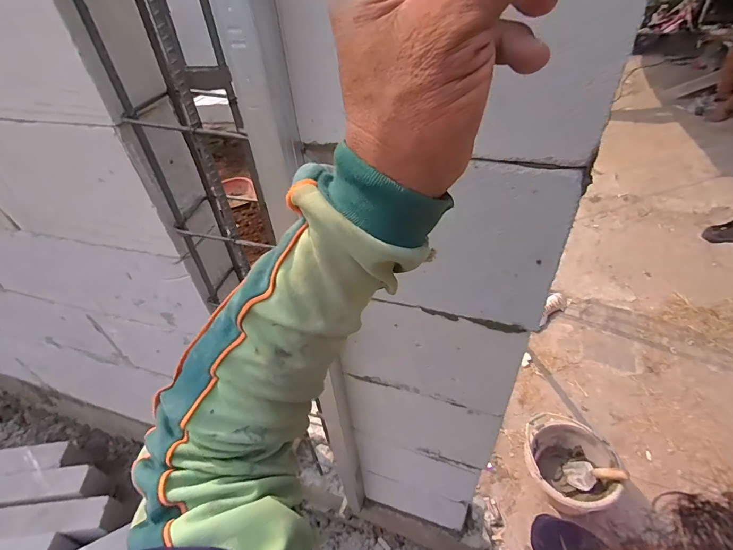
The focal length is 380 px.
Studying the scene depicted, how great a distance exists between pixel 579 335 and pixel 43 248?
77.63 inches

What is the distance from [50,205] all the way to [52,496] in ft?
4.087

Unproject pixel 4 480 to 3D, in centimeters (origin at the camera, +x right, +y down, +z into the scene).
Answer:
(-125.1, 71.0, 132.4)

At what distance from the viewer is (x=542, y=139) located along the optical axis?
1.011ft

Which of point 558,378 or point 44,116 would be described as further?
point 558,378

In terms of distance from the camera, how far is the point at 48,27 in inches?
15.40

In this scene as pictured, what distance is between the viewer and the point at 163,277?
64.3cm

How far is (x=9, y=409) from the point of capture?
169.4 centimetres

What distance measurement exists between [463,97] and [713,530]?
1759 millimetres

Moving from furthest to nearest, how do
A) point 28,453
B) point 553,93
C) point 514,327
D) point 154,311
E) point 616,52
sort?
point 28,453 > point 154,311 > point 514,327 > point 553,93 > point 616,52

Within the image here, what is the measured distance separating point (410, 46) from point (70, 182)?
62.3 cm

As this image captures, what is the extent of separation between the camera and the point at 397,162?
0.518ft

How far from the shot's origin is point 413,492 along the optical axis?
0.857m

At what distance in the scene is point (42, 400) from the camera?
1586 millimetres

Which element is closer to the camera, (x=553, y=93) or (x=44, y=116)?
(x=553, y=93)

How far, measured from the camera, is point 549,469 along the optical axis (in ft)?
4.585

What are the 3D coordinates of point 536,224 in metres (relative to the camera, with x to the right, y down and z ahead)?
(0.157, -0.046, 0.354)

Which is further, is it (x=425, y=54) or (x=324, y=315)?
(x=324, y=315)

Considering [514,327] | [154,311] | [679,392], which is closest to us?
[514,327]

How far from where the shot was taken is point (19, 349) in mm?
1171

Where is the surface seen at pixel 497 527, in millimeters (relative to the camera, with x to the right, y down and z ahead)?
(433, 835, 1265)

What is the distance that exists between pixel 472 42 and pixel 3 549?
1.864 meters

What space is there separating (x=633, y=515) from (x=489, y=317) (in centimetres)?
131.5
